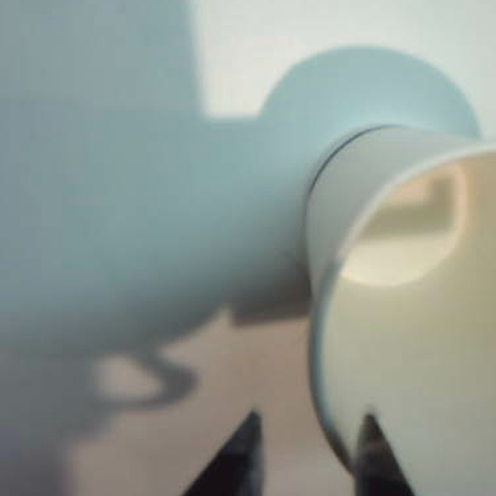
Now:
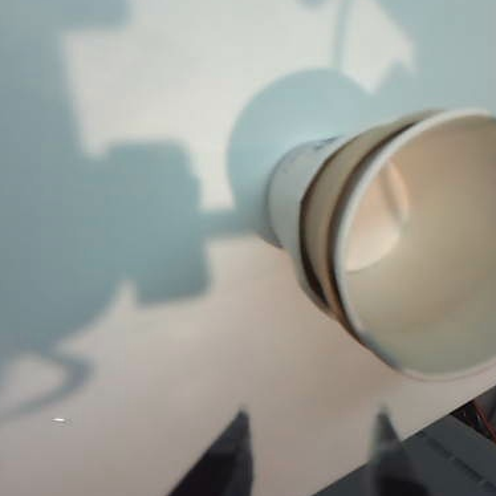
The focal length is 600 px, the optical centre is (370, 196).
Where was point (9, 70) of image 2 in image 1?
out of view
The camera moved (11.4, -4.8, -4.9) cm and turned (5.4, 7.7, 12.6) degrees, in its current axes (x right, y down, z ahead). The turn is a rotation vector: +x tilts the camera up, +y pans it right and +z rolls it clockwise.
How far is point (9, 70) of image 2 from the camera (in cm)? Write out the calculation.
In image 1: out of view, so can't triangulate
Depth by eye ≈ 22.2 cm
